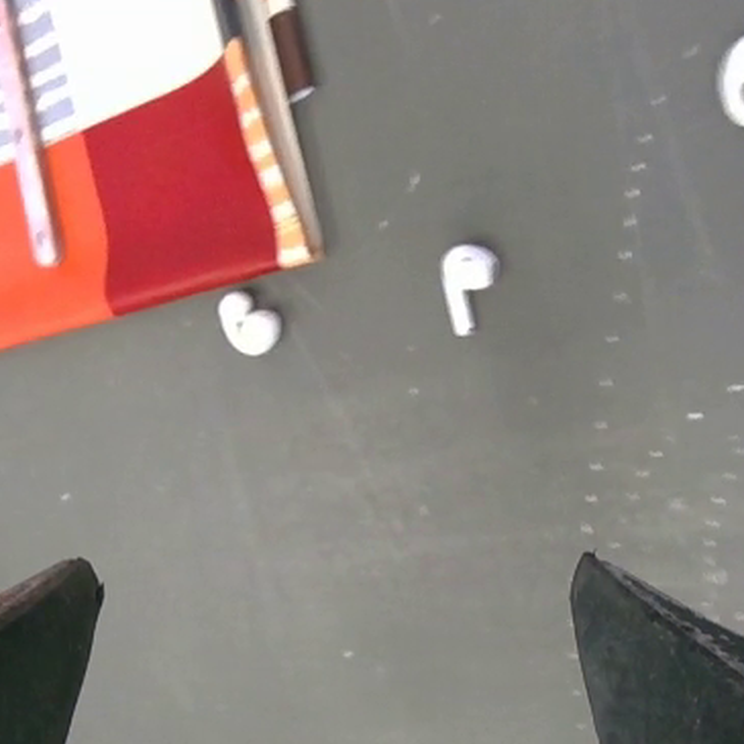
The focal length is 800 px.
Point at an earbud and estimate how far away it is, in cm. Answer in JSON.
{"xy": [469, 266], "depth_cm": 27.9}
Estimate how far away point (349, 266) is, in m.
0.312
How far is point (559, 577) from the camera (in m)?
0.303
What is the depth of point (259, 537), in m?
0.360
